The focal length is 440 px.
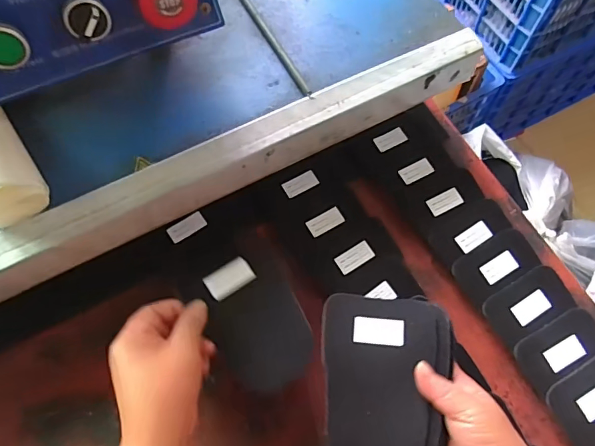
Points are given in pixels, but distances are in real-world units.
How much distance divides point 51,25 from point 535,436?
1.743ft

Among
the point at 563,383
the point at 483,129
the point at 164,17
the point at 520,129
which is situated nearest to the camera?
the point at 164,17

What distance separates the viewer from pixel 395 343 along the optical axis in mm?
367

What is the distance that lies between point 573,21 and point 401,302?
1.002m

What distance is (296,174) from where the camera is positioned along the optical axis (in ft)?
1.730

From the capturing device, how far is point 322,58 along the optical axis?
0.441 metres

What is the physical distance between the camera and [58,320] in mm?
494

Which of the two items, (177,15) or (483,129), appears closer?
(177,15)

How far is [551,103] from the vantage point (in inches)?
55.34

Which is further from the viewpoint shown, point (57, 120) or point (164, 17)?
point (57, 120)

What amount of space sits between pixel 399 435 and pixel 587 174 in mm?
1866

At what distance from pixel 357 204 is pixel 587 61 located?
1.210 m

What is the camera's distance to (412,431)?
1.123 feet

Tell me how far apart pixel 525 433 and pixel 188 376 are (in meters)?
0.319

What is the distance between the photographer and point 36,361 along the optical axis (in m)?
0.470

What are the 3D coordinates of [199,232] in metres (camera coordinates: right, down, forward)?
(-0.107, 0.010, 0.503)

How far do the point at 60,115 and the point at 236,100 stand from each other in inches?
6.26

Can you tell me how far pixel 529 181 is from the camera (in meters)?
1.042

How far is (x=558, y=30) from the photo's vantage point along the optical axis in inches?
39.10

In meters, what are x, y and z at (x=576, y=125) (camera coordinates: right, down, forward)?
(1.183, -0.414, 1.758)

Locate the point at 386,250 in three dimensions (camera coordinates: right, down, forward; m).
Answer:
(0.098, 0.029, 0.474)

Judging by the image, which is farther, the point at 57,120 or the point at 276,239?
the point at 276,239

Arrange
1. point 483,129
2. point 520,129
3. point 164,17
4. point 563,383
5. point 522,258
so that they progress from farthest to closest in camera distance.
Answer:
1. point 520,129
2. point 483,129
3. point 522,258
4. point 563,383
5. point 164,17
